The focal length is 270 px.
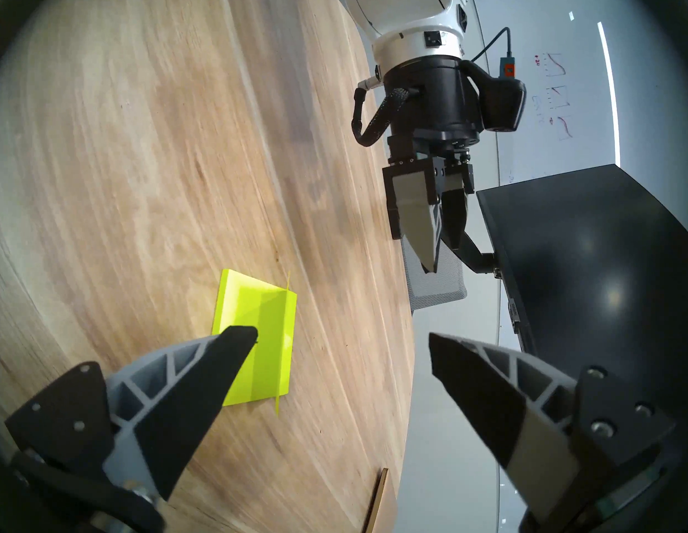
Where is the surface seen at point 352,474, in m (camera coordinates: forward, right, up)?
(0.317, 0.011, -0.266)

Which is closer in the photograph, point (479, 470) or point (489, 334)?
point (479, 470)

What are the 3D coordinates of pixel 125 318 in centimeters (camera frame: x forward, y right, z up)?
(10.2, -9.2, -2.2)

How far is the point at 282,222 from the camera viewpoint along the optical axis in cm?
21.8

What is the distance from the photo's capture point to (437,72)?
0.188 metres

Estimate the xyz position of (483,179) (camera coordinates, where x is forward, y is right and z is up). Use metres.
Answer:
(1.752, 0.953, 0.589)

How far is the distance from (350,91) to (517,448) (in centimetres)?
49.0

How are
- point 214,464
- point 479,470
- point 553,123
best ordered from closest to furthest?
point 214,464
point 553,123
point 479,470

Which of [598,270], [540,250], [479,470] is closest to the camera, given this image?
[598,270]

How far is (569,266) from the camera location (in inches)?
14.96

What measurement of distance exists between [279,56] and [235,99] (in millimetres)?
97

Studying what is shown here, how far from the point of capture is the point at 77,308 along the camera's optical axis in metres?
0.084

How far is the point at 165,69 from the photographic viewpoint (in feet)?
0.387

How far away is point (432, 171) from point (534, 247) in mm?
379

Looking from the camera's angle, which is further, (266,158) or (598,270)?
(598,270)

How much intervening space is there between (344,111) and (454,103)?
0.233m

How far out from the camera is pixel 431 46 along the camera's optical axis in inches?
7.21

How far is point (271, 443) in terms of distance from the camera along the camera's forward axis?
18.4 centimetres

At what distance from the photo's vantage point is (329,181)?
1.032ft

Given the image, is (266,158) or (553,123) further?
(553,123)

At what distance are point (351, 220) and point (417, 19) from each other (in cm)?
24.0

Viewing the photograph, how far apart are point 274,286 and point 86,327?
0.119m

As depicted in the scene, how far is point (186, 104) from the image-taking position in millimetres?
134
